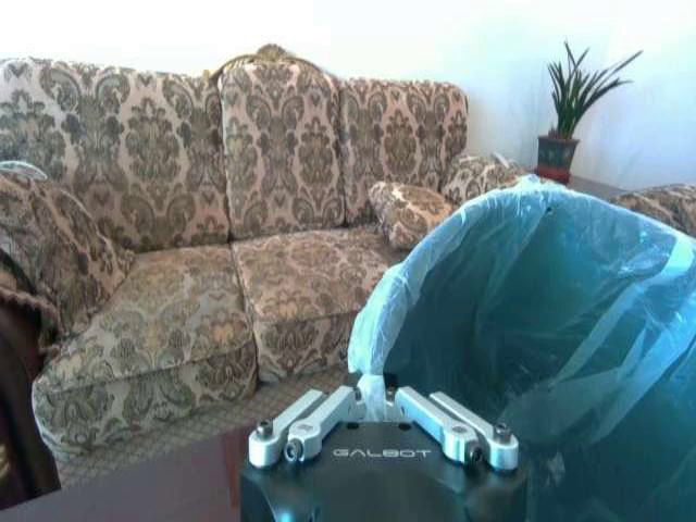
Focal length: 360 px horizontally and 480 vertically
[request] Taking depth into account, what's the distance between pixel (x=386, y=26) and pixel (x=433, y=32) in feet? Leave out the unit.
[reply] 1.0
[request] Taking depth into account, what's the distance between pixel (x=328, y=342) and pixel (x=277, y=276) in feet? Leave out the unit.
[reply] 0.9
[request] Taking depth into account, what's the distance between pixel (x=222, y=171) and pixel (x=650, y=79) in feet? Leave out the unit.
[reply] 9.8
